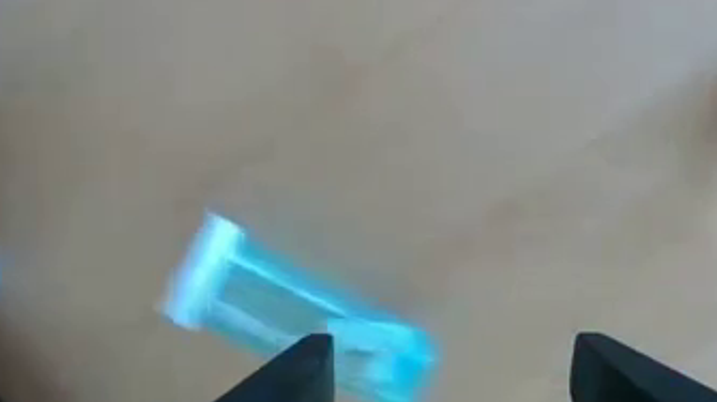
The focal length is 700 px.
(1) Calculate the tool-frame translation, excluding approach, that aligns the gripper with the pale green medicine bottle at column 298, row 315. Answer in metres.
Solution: Left by 0.033 metres, down by 0.024 metres
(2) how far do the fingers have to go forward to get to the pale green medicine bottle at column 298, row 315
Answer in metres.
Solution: Around 0.071 metres
